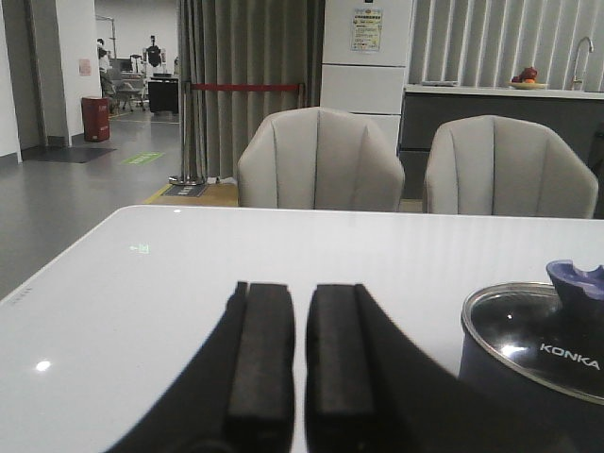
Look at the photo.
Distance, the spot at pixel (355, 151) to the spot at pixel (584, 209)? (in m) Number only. 0.608
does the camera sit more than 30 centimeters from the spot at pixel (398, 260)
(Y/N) Y
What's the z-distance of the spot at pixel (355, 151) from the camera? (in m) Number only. 1.301
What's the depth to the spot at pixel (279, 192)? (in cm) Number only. 129.8
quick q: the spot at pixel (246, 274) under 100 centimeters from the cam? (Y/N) Y
